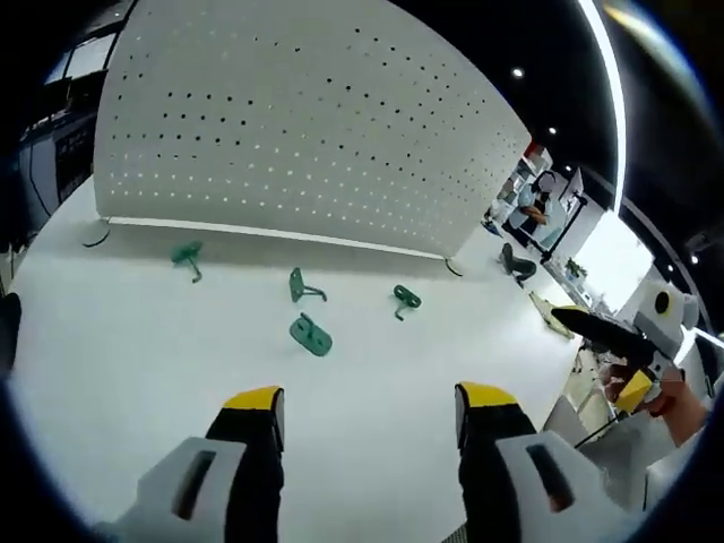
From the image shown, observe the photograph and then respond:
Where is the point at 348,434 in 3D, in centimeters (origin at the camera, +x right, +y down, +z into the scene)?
(-1.5, 13.4, 17.0)

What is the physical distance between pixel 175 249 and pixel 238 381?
18.4cm

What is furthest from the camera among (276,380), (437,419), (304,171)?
(304,171)

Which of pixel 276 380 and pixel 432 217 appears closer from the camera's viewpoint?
pixel 276 380

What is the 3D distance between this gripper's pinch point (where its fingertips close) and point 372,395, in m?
0.109

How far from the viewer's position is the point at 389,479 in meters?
0.148

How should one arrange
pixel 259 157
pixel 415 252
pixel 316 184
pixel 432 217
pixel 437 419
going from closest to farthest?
pixel 437 419
pixel 259 157
pixel 316 184
pixel 432 217
pixel 415 252

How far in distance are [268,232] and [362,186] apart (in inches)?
6.02

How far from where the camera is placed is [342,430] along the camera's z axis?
0.171 meters

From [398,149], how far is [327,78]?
146mm

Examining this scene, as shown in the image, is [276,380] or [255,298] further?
[255,298]

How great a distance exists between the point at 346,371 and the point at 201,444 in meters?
0.176

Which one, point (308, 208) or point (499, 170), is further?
point (499, 170)

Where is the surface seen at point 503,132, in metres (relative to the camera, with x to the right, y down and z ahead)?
(0.260, -0.272, 0.336)

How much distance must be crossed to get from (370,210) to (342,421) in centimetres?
30.0

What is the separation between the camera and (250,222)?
30.0 centimetres

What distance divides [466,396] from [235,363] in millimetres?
178

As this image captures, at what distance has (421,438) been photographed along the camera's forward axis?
19.1cm

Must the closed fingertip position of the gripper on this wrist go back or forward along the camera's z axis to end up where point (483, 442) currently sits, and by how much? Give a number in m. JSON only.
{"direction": "back", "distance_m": 0.063}

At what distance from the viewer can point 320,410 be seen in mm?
178

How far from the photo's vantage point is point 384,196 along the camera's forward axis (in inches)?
14.13

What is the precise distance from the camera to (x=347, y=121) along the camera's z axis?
9.93 inches

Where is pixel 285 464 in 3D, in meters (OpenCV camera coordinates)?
(-0.060, 0.140, 0.129)

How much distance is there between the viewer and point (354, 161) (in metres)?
0.298

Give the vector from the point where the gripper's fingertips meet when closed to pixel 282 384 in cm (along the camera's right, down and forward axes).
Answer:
(-7.0, 4.2, 5.7)

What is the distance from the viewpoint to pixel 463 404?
0.092 meters

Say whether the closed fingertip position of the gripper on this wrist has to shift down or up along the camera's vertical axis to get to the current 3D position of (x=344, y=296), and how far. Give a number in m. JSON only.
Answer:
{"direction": "up", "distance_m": 0.025}
